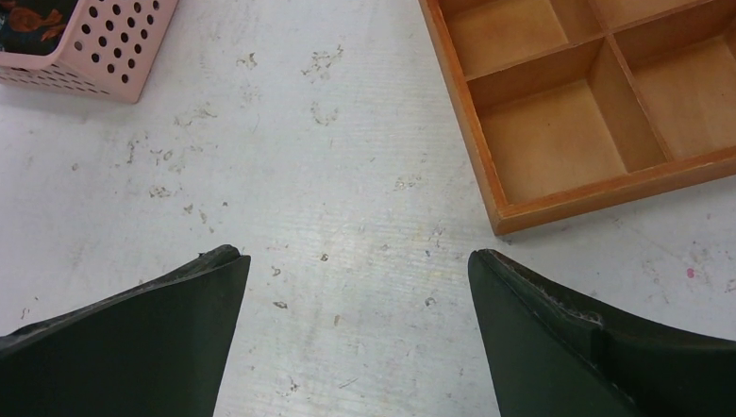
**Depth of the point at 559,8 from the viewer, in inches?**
In camera coordinates, the point at 559,8 has a depth of 11 in.

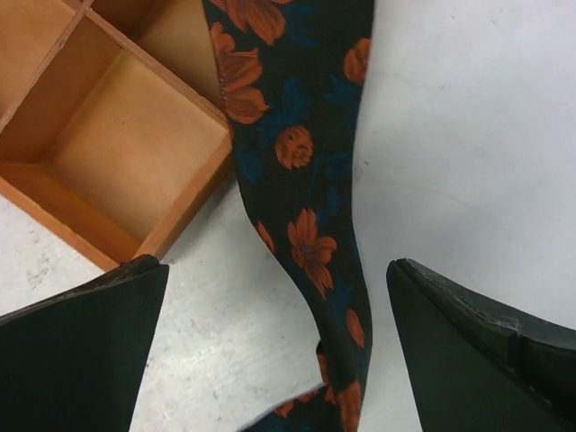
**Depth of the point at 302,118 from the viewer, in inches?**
In camera coordinates, the point at 302,118 has a depth of 7 in.

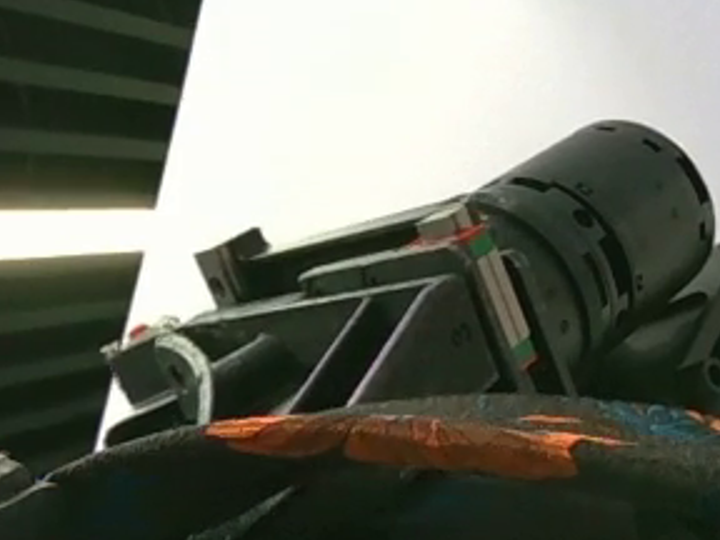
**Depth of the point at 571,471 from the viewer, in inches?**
In camera coordinates, the point at 571,471 has a depth of 4 in.

